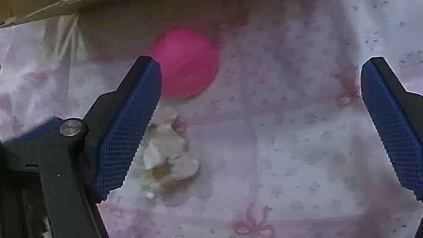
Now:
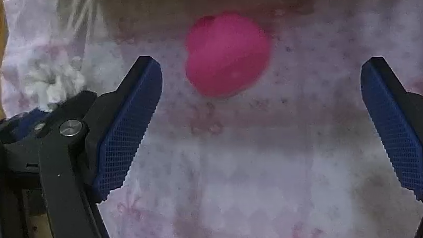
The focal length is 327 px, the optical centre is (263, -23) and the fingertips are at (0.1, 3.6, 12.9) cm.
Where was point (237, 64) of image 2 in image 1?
[191, 72]
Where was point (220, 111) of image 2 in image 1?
[182, 113]
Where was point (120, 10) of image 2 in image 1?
[97, 35]
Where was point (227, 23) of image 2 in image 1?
[182, 39]
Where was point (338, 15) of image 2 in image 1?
[268, 24]
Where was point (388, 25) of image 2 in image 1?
[308, 28]
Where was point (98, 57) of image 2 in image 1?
[81, 78]
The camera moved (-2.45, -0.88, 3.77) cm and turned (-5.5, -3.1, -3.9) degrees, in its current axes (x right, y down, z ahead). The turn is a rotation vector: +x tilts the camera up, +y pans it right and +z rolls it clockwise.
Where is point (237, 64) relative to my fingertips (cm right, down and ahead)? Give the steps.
In image 1: (191, 72)
Lens distortion: too large to triangulate
Depth by eye ~ 15.2 cm
Right of the camera = (x - centre x) * depth / focal length = (237 - 263) * 15.2 / 327 = -1.2 cm
Down from the camera = (y - centre y) * depth / focal length = (64 - (-23)) * 15.2 / 327 = 4.0 cm
From the fingertips = (right, down, depth) - fingertips = (-1.2, 4.0, 15.2) - (0.1, 3.6, 12.9) = (-1.3, 0.4, 2.3) cm
Between the fingers? no
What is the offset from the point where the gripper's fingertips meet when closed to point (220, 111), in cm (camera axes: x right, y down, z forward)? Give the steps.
In image 1: (182, 113)
Lens distortion: too large to triangulate
Depth by eye ~ 17.8 cm
Right of the camera ~ -2.5 cm
Down from the camera ~ 7.8 cm
From the fingertips = (right, down, depth) - fingertips = (-2.5, 7.8, 17.8) - (0.1, 3.6, 12.9) = (-2.6, 4.2, 4.9) cm
Between the fingers? no
